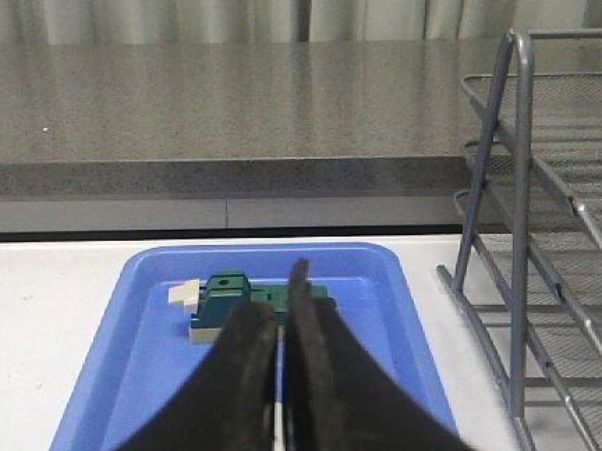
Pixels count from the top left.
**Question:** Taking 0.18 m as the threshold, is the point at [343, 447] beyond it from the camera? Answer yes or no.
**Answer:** No

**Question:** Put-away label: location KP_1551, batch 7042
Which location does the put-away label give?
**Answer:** The label gives the location as KP_1551.

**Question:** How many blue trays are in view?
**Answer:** One.

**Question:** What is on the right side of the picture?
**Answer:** A grey metal wire rack.

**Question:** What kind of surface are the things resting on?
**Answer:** A white tiled surface.

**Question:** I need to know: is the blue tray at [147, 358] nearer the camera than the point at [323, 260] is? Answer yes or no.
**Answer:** Yes

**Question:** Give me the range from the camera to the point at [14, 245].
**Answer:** 0.759 m

